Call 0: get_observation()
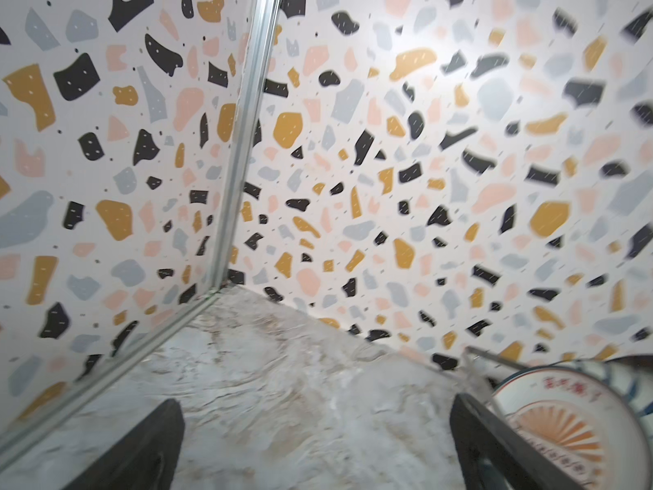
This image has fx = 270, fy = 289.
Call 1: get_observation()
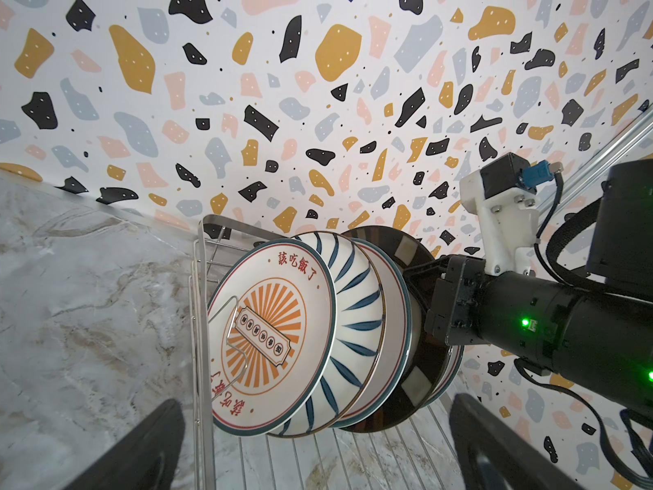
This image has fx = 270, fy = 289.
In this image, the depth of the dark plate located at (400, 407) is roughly 265mm.
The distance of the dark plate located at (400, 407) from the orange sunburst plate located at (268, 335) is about 147mm.
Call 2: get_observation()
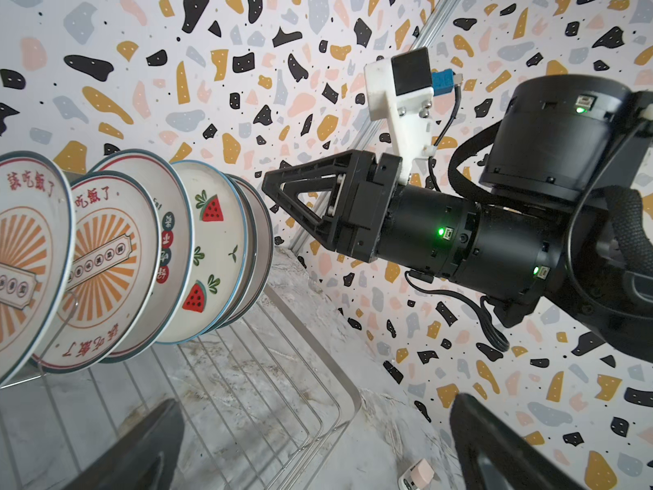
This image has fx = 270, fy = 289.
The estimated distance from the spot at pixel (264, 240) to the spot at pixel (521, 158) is 253mm.
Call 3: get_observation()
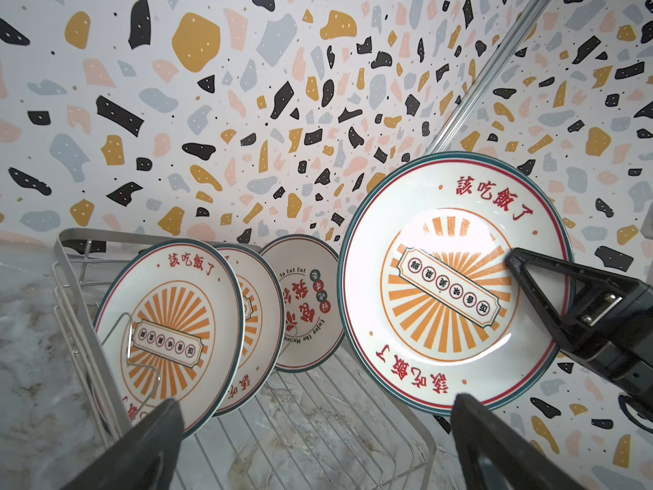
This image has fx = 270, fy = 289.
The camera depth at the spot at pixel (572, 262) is 227mm.
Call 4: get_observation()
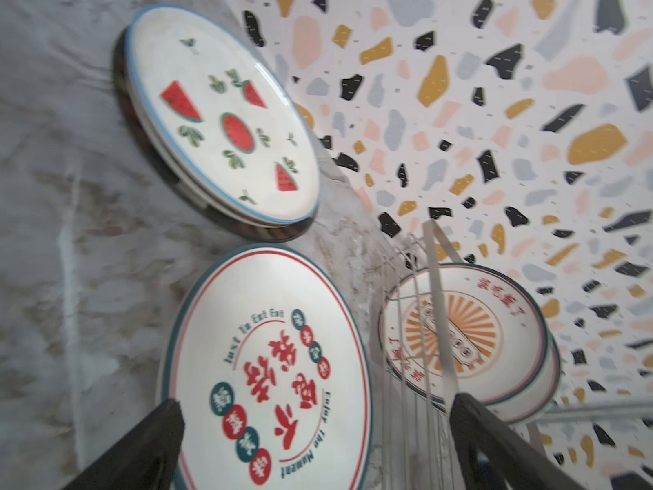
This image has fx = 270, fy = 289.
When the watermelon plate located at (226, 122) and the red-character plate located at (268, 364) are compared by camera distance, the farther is the watermelon plate.
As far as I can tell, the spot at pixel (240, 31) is 414mm from the camera.
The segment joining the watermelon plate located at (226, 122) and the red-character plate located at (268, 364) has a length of 207mm.
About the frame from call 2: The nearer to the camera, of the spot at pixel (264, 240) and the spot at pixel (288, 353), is the spot at pixel (264, 240).
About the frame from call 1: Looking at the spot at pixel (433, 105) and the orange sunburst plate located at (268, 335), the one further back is the spot at pixel (433, 105).
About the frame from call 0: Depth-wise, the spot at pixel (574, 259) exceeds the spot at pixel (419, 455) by 157mm.
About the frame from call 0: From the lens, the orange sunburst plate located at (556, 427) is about 329mm away.
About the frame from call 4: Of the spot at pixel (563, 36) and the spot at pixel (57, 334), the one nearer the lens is the spot at pixel (57, 334).
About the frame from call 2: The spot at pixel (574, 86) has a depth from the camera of 153mm.
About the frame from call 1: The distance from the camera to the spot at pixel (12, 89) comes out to 309mm.
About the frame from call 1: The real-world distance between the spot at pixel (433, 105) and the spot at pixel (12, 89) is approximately 565mm.
